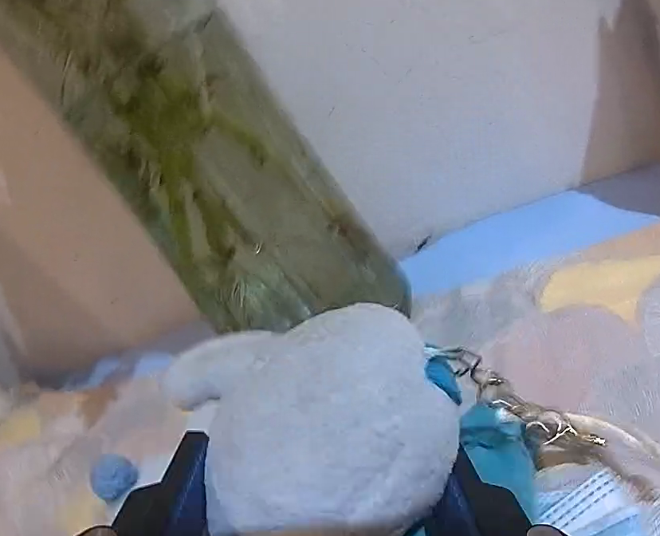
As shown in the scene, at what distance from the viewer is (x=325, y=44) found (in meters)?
0.219

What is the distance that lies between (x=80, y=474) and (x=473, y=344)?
221mm

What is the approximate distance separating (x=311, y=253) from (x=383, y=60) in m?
0.100

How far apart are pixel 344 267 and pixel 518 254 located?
0.083m

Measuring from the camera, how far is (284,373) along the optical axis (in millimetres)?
110

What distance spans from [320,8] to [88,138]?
0.393ft

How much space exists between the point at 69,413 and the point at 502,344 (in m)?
0.288

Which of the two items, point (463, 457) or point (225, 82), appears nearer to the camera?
point (463, 457)

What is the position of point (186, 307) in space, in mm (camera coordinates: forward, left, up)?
(326, 98, -26)

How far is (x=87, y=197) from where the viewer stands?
0.282 meters

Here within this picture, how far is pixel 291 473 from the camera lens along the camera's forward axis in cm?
9.3

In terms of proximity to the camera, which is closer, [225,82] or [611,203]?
[225,82]

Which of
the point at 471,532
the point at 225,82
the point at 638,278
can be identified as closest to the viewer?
the point at 471,532

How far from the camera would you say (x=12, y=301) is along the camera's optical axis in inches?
13.57

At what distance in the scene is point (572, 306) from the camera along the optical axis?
0.555ft

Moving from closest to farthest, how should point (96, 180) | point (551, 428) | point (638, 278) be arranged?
point (551, 428) → point (638, 278) → point (96, 180)

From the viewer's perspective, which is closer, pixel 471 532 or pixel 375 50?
pixel 471 532

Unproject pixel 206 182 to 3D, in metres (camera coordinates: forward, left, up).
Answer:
(0.199, 0.051, 0.036)

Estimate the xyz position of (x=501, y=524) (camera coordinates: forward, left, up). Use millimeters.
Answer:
(77, -32, -46)

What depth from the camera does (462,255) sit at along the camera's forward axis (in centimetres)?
24.3

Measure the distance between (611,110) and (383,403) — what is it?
0.211 metres

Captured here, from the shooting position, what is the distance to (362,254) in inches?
8.55

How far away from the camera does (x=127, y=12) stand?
0.154 metres
